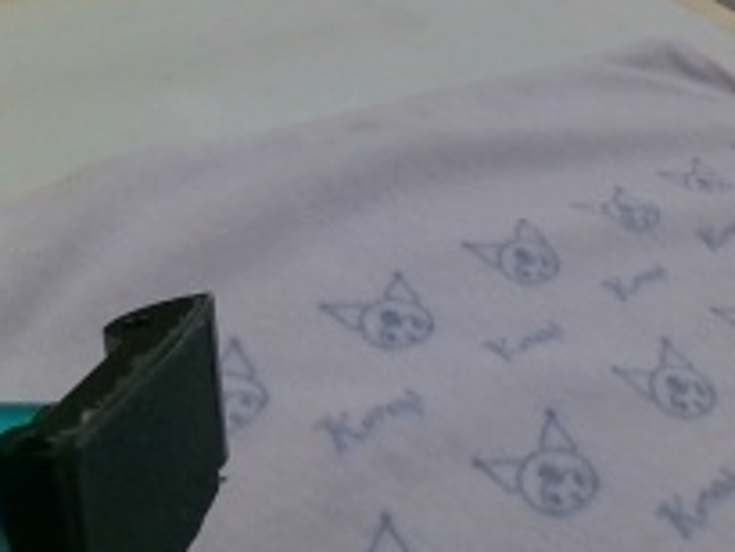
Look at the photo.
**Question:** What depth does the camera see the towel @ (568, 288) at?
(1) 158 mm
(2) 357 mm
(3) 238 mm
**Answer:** (3) 238 mm

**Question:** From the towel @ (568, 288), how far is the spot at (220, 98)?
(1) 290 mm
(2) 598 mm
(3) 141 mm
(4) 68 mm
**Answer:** (3) 141 mm

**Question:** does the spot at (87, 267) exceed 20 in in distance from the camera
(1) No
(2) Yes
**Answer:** (1) No

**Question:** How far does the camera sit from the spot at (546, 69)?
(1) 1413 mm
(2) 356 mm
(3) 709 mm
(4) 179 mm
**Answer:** (2) 356 mm

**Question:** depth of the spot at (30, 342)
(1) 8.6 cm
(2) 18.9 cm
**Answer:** (2) 18.9 cm

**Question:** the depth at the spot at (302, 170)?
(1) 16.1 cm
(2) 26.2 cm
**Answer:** (2) 26.2 cm

